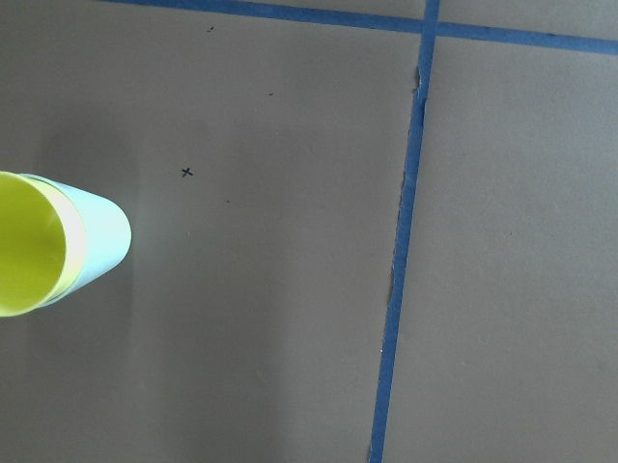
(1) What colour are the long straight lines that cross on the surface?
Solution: The long straight lines are blue.
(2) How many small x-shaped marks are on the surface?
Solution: One
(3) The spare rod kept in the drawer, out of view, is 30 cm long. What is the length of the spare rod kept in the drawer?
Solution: The spare rod is 30 cm long.
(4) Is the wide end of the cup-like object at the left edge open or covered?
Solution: It is open.
(5) How far does the spot at column 103, row 239 lie from the point of view of this shot? In inches, please. Roughly is fine. Number only.
Solution: 11
